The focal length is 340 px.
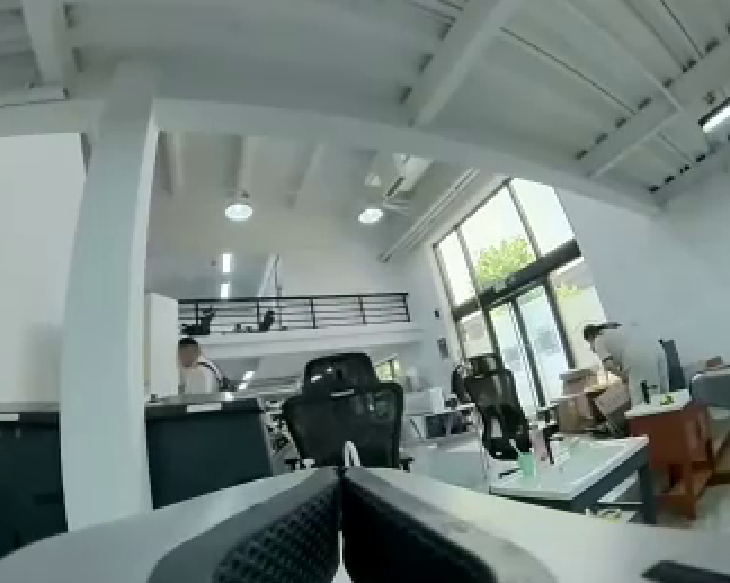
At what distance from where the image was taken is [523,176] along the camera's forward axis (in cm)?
264.7

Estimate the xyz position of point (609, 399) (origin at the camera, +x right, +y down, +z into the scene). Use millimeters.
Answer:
(3137, 1343, 3767)

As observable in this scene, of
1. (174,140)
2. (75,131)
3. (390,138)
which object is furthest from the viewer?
(174,140)

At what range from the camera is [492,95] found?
209.8cm

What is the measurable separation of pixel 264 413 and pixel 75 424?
2.451ft

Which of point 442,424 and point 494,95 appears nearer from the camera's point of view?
point 494,95

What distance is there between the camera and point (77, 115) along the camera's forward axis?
1.215 m

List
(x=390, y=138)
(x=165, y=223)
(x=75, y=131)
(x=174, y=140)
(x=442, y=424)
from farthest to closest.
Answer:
1. (x=165, y=223)
2. (x=174, y=140)
3. (x=442, y=424)
4. (x=390, y=138)
5. (x=75, y=131)

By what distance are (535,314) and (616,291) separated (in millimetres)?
1733

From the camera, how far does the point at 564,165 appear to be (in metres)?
2.760

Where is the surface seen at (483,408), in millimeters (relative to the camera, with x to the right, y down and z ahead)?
(1026, 999, 2775)

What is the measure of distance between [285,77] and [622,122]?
113.70 inches

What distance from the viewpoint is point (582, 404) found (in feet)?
14.296

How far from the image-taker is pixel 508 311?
6.474 metres

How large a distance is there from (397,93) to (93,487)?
94.58 inches

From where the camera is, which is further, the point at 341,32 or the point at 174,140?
the point at 174,140

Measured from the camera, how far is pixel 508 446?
8.377 ft

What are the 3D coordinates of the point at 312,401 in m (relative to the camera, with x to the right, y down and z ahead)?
(-0.224, 0.476, 1.405)

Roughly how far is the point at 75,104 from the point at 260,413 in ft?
5.480

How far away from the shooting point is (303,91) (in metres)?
1.712

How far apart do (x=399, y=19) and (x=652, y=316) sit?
485.2 centimetres

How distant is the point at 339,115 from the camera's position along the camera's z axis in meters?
1.750

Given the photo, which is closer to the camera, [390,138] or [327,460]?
[327,460]
